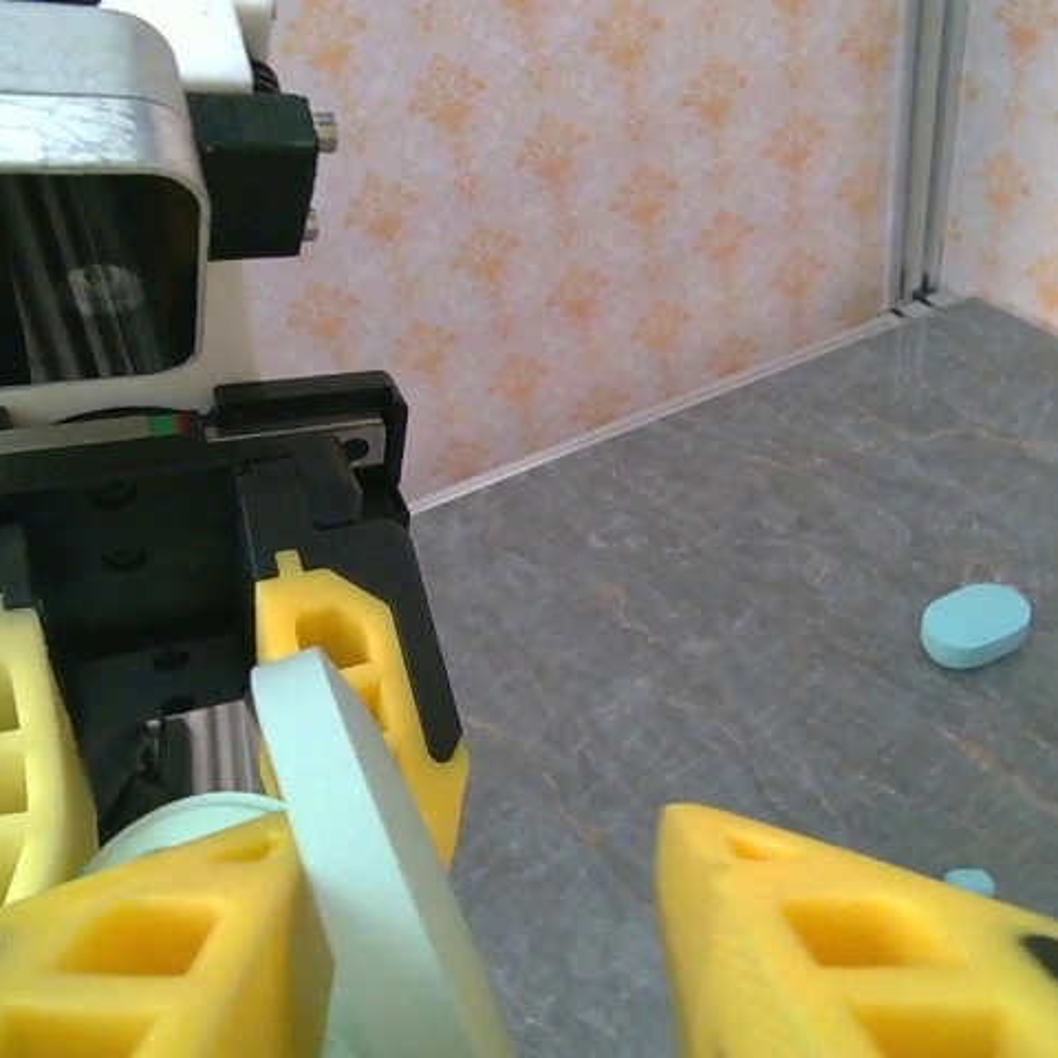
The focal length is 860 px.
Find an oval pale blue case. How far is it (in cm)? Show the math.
Position in the image: (970, 627)
Opposite edges: (924, 647), (1027, 603)
Size in pixels = √((1027 − 924)² + (647 − 603)²) = 112 px
Physical size ≈ 6.2 cm
Depth = focal length × physical size / size in pixels = 860 × 6.2 / 112 = 47.6 cm
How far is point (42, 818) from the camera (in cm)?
10.7
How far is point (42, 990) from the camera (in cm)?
5.8
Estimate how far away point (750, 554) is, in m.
0.600
